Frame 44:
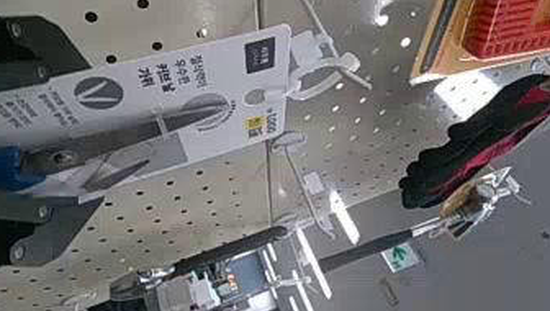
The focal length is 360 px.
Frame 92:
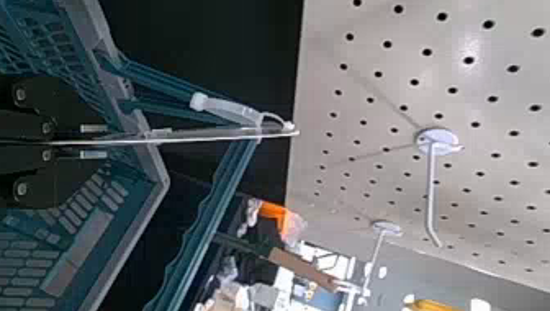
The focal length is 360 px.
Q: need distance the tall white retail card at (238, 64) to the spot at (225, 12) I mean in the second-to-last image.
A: about 95mm
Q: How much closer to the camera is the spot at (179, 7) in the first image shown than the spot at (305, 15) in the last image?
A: 75mm
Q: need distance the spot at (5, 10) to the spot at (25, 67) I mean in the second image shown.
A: about 63mm
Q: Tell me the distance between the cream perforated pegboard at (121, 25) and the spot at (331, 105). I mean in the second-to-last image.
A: about 199mm
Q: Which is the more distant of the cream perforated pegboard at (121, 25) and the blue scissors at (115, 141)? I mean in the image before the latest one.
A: the cream perforated pegboard
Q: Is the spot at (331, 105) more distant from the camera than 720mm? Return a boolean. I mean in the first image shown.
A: false
